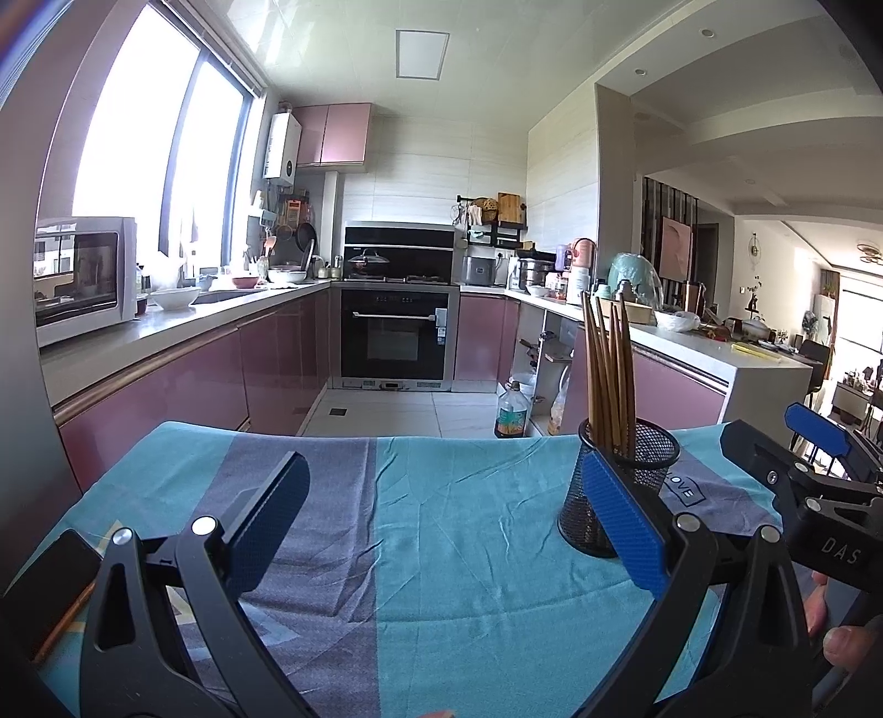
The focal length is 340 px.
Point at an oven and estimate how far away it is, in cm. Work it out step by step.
Position in the image: (393, 337)
Endpoints: (331, 334), (455, 338)
Size in the image = √((455 - 331)² + (338 - 334)²) = 124 px
Physical size ≈ 88.3 cm
Distance = focal length · physical size / size in the image = 340 · 88.3 / 124 = 242.1 cm
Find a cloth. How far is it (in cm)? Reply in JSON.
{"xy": [424, 581], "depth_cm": 20.3}
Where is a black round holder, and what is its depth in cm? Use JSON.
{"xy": [657, 449], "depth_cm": 24.4}
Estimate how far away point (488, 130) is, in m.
2.526
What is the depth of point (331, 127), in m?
2.133
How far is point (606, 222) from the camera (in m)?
1.654
